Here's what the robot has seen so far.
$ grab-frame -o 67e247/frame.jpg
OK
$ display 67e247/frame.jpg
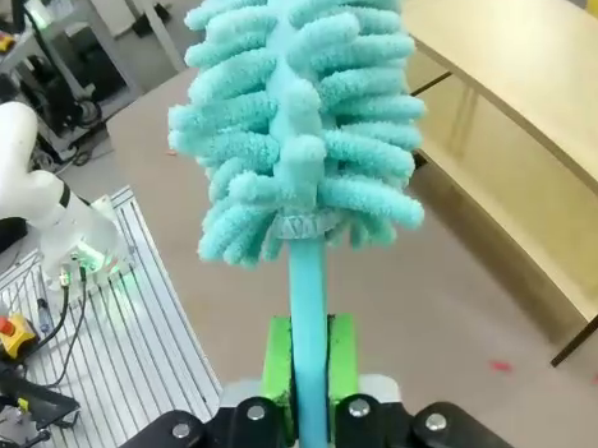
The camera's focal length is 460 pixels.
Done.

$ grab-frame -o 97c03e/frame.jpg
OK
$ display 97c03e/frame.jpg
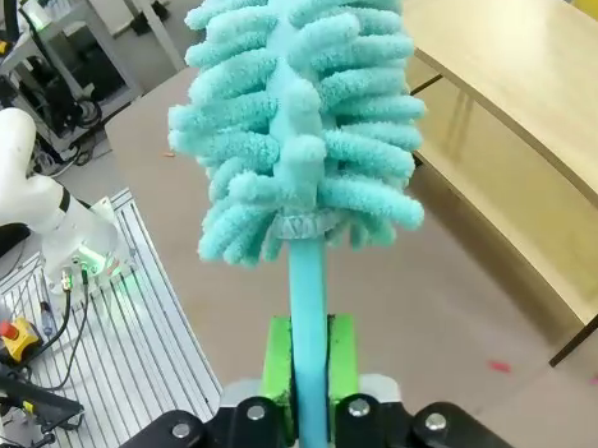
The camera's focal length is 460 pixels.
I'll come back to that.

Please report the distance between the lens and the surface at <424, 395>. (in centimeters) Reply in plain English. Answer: Roughly 58.3 cm.
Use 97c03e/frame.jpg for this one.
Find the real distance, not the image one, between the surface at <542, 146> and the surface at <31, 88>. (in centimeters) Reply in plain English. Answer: I get 285.7 cm.
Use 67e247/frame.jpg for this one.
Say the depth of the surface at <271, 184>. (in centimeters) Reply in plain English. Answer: 10.5 cm from the camera.
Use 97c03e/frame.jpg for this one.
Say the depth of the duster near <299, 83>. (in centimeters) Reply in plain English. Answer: Around 9.8 cm.
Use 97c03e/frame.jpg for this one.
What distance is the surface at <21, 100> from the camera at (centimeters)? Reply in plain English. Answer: It's about 206.3 cm away.
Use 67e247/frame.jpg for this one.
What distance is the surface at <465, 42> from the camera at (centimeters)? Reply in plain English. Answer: Looks like 42.2 cm.
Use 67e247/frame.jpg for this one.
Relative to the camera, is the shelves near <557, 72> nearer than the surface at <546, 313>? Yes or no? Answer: Yes.
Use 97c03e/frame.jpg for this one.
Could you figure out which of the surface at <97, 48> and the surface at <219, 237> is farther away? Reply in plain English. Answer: That's the surface at <97, 48>.
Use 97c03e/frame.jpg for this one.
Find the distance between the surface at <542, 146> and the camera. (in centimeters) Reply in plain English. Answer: That's 34.4 cm.
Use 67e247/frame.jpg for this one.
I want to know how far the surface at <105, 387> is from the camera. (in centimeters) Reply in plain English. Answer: It's about 84.1 cm away.
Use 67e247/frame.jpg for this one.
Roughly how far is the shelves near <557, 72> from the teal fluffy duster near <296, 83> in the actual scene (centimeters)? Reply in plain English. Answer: 38.8 cm or so.
